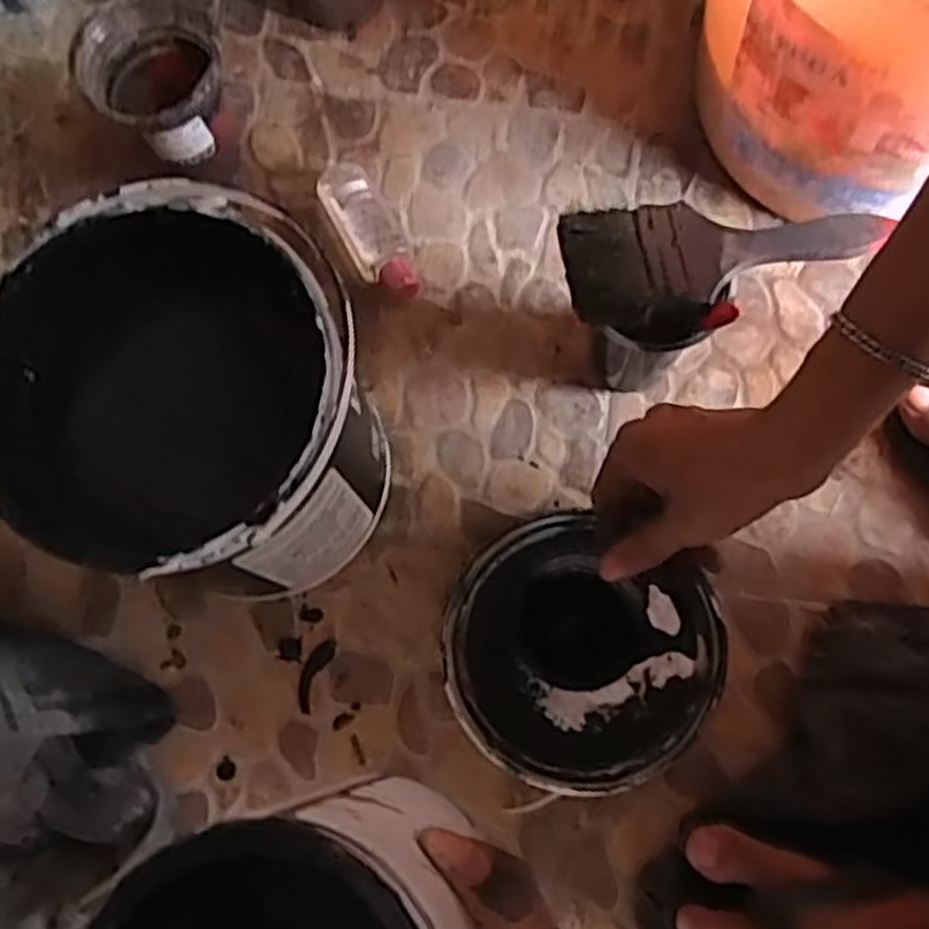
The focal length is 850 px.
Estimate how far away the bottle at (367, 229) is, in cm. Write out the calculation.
Edges: (330, 165), (401, 295)
True span across the line of sight ≈ 10.5 cm
Span in the image = √((401 − 330)² + (295 − 165)²) = 148 px
Depth = focal length × true span / span in the image = 850 × 10.5 / 148 = 60.3 cm
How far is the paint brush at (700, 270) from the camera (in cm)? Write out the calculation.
Edges: (560, 260), (890, 227)
True span across the line of sight ≈ 18.5 cm
Span in the image = √((890 − 560)² + (260 − 227)²) = 332 px
Depth = focal length × true span / span in the image = 850 × 18.5 / 332 = 47.4 cm
